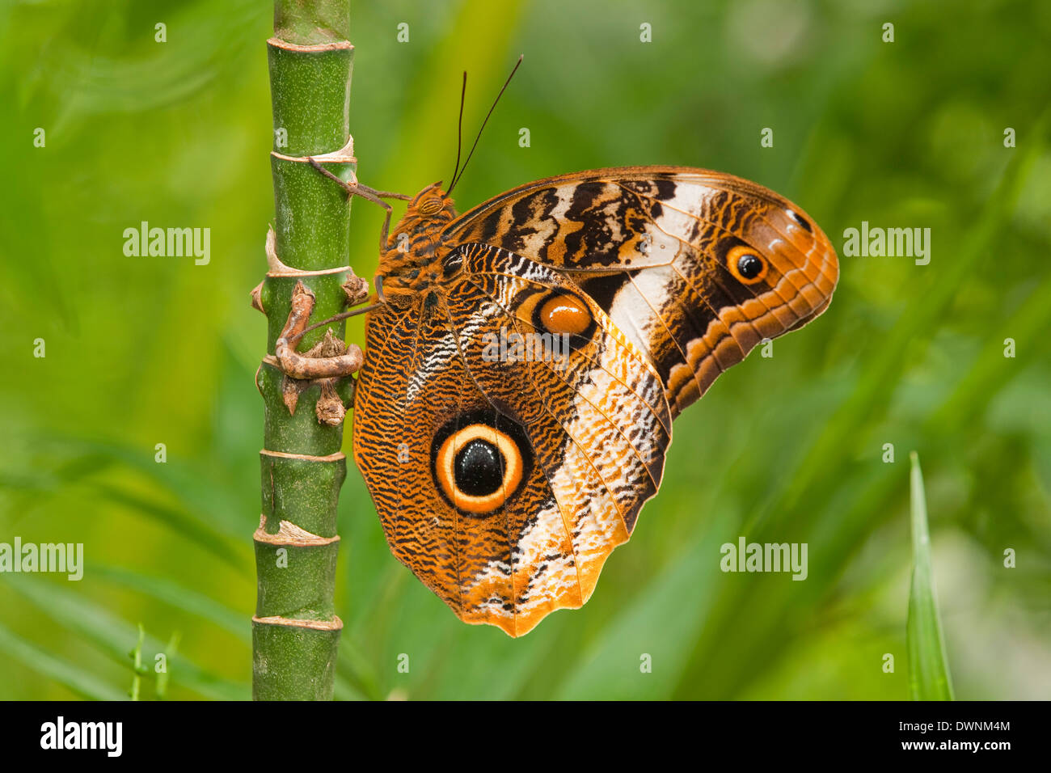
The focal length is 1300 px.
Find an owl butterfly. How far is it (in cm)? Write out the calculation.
Location: (559, 368)
Edges: (391, 549), (736, 179)
Apparent size = sqrt((736 - 391)^2 + (549 - 179)^2) = 506 px
True size ≈ 7.6 cm
Depth = focal length * true size / apparent size = 1300 * 7.6 / 506 = 19.5 cm
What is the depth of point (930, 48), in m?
0.263
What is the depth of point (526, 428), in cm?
20.0
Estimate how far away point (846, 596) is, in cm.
24.8
